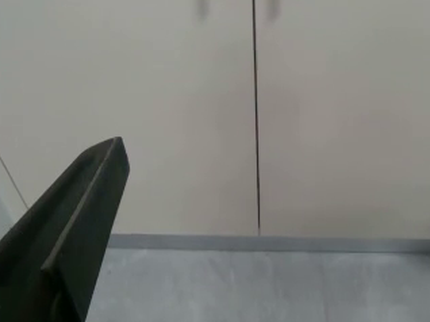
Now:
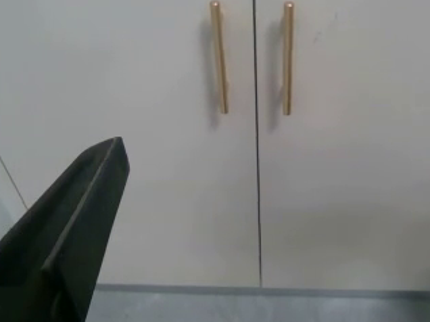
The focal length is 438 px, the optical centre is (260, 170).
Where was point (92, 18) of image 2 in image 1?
out of view
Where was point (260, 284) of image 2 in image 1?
[258, 233]
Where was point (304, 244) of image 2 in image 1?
[310, 178]
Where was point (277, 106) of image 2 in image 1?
out of view
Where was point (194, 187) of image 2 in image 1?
[180, 100]
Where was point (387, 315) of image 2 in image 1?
[401, 272]
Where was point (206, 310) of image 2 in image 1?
[198, 266]
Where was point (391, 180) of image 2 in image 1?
[412, 91]
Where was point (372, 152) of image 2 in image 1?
[391, 51]
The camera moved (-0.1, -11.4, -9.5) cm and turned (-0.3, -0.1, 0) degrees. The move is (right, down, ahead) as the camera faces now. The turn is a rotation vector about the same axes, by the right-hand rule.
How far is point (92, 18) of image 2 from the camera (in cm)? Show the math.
Same point in image 1: out of view, so can't triangulate
Depth by eye ~ 46.2 cm
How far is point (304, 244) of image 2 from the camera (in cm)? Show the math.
Same point in image 1: (310, 178)
Lens distortion: small
Without the rotation = (310, 178) rotated by (0.3, 0.1, 0) degrees = (311, 176)
Shift in y = 176 - 244 = -68 px
Pixels from centre = 176 - 170 = 6 px
Depth = (focal length * move down - pixels from centre * move ahead) / shift = (438 * (-11.4) - 6 * (-9.5)) / (-68) = (-4993.2 - (-57)) / (-68) = -4936.2 / (-68) = 72.6 cm
